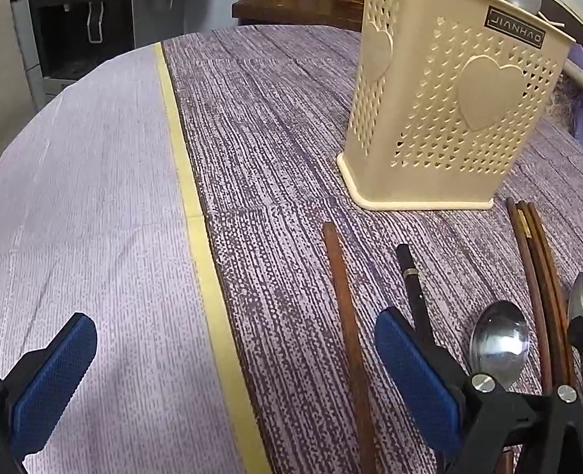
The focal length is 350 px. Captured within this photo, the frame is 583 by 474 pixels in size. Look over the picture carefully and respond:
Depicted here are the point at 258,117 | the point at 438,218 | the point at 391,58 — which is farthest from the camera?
the point at 258,117

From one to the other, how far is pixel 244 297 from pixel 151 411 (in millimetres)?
73

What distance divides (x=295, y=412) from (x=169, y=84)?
1.052 ft

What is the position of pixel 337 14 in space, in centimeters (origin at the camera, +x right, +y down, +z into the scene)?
(13.0, -51.4, 68.8)

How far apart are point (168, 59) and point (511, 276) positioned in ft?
1.396

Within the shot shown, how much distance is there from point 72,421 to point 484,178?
0.291 meters

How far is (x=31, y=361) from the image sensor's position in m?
0.069

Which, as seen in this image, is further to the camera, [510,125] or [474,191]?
[474,191]

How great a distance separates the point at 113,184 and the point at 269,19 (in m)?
0.690

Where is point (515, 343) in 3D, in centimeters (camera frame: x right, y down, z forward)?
(12.1, 5.7, 14.9)

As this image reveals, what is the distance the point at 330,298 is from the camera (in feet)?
0.590

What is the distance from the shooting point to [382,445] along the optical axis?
5.15 inches

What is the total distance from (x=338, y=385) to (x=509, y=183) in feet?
0.865

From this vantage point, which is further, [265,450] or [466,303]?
[466,303]

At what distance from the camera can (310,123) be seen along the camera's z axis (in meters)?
0.296

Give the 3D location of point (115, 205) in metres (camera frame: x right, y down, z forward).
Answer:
(-0.112, -0.019, 0.199)

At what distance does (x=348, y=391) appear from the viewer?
14.7 centimetres

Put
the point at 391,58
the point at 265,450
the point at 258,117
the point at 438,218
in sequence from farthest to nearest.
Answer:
the point at 258,117, the point at 438,218, the point at 391,58, the point at 265,450

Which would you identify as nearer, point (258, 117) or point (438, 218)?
point (438, 218)

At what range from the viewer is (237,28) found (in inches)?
19.26

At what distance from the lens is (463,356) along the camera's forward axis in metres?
0.165

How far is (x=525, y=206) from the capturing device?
0.256 metres

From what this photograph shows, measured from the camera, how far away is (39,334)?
0.440 ft
